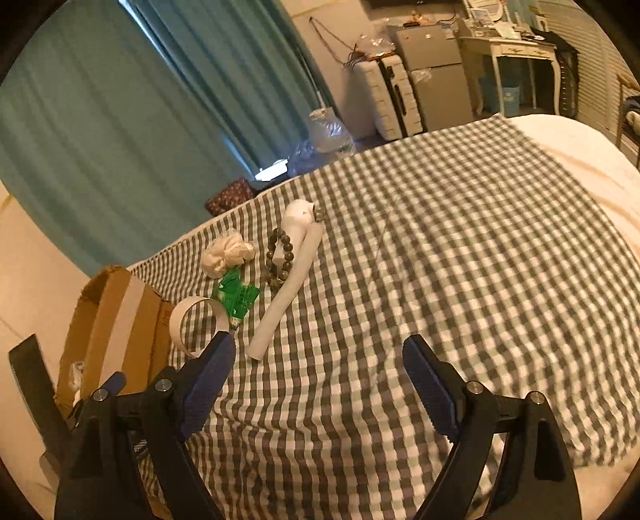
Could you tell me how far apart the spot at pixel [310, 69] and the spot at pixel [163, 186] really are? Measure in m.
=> approx 1.264 m
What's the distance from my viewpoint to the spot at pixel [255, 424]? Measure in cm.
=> 20.8 cm, roughly.
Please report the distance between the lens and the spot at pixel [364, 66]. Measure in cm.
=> Estimated at 101.5 cm.
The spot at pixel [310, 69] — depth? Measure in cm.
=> That's 132.6 cm.
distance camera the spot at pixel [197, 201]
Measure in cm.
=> The spot at pixel [197, 201] sits about 127.2 cm away.
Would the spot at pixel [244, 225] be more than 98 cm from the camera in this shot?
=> no
